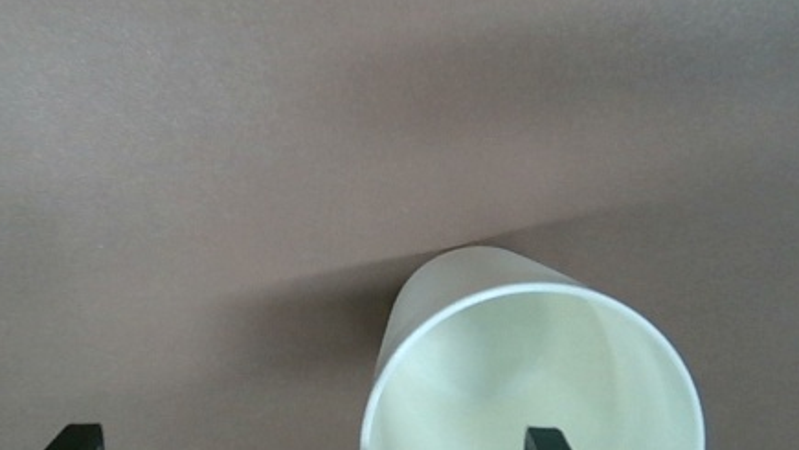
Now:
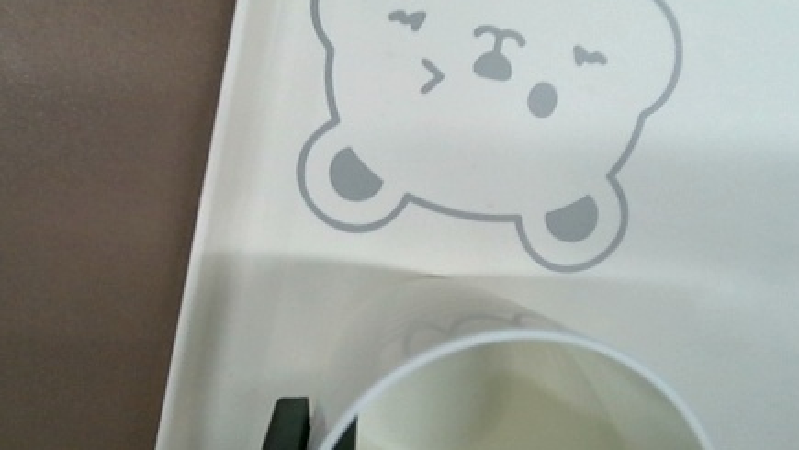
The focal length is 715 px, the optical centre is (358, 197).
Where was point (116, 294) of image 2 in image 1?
out of view
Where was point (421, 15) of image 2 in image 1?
out of view
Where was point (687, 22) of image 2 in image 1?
out of view
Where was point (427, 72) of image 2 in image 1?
out of view
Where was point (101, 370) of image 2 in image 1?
out of view
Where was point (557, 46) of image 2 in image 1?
out of view
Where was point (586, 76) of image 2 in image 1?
out of view
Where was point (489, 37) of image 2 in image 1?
out of view
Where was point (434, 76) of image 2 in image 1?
out of view
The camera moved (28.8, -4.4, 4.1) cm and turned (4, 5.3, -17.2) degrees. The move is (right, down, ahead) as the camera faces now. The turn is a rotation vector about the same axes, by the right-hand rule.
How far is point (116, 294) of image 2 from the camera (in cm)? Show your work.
Match in image 1: out of view, so can't triangulate
Depth: about 20.0 cm
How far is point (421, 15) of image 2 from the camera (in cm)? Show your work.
Match in image 1: out of view, so can't triangulate
Depth: about 19.3 cm
